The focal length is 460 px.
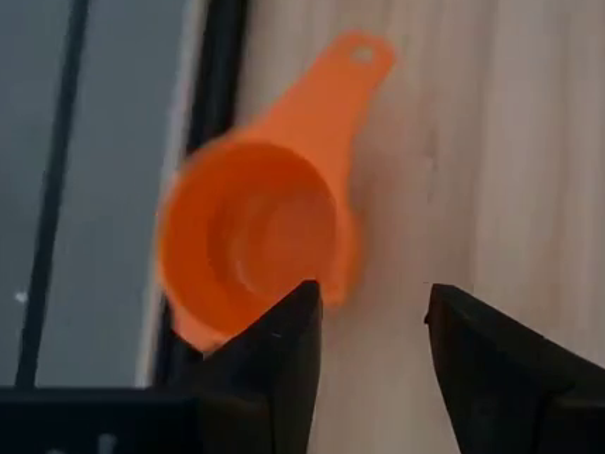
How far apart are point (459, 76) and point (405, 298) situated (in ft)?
0.362

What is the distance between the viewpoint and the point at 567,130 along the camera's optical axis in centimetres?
19.6

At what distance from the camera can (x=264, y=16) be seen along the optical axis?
25.8 cm

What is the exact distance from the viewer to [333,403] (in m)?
0.220

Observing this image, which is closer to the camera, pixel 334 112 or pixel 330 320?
pixel 334 112

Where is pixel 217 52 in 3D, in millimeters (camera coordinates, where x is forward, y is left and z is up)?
(257, 46, 96)

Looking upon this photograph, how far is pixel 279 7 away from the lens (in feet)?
0.835

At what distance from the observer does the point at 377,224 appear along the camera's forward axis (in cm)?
22.2

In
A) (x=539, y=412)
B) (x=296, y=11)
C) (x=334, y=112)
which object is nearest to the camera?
(x=539, y=412)

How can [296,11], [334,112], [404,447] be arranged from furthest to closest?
[296,11] → [404,447] → [334,112]

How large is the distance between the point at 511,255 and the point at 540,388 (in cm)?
15.5

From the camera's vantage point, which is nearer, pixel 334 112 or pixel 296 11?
pixel 334 112

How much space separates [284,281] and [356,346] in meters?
0.047

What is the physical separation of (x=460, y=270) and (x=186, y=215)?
126 millimetres

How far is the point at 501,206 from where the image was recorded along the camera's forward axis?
0.203 metres

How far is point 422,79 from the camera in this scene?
0.222 meters

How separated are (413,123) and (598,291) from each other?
0.113 m

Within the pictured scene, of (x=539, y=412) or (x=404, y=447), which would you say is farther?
(x=404, y=447)

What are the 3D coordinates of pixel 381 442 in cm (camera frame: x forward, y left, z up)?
(21.0, -3.7, -10.1)

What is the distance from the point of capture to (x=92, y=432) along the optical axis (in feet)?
0.118

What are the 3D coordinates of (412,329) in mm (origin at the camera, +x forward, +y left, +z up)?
(211, -52, -48)

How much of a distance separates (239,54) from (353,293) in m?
0.148

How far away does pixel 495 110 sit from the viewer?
0.682ft
